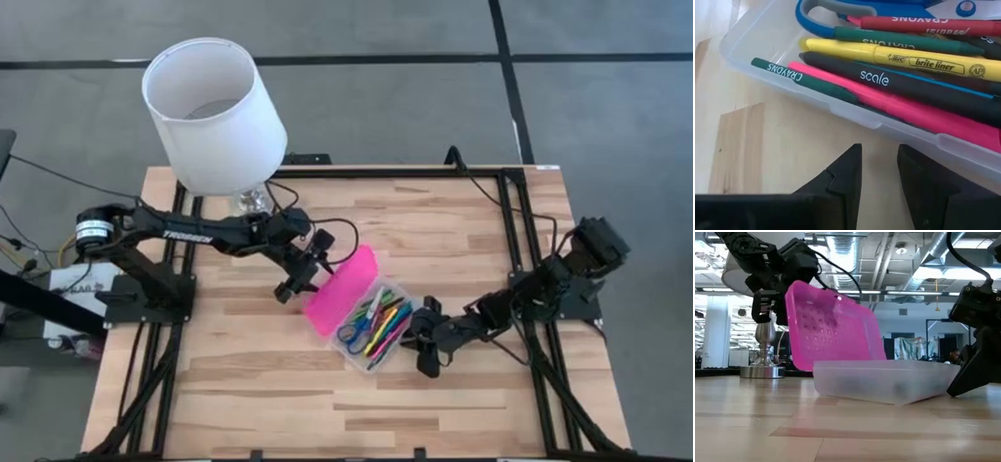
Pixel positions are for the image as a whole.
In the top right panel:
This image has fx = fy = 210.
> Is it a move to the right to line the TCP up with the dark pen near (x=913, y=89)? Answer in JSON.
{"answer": true}
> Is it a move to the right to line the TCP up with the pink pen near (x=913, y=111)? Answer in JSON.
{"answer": true}
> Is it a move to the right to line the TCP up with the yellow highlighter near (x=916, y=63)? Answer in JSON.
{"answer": true}
